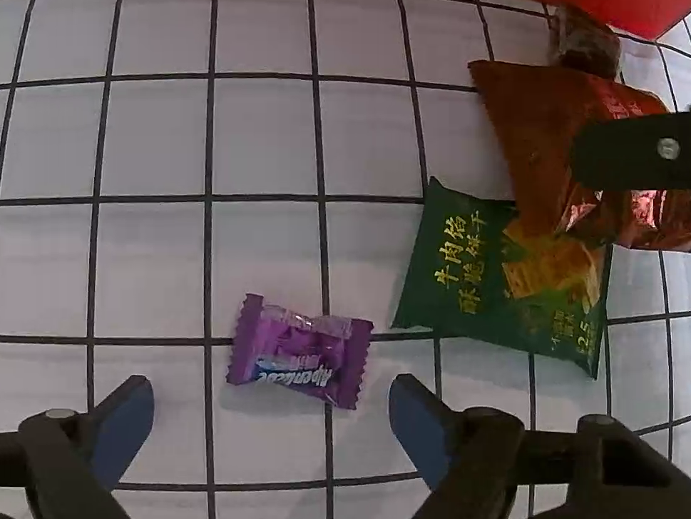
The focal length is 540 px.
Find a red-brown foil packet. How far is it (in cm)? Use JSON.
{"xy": [543, 133], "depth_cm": 15.9}
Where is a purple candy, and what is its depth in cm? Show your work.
Location: (300, 354)
Endpoints: (233, 337), (365, 366)
Size in the image = √((365 − 233)² + (366 − 337)²) = 135 px
Physical size ≈ 4.2 cm
Depth = focal length × physical size ÷ size in the image = 540 × 4.2 ÷ 135 = 16.8 cm
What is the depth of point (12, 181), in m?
0.17
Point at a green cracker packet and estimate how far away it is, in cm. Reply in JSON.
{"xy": [500, 275], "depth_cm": 16.5}
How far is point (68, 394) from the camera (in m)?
0.16
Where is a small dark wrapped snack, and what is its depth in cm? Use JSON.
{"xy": [585, 40], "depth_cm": 17.7}
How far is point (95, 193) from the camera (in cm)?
17.2
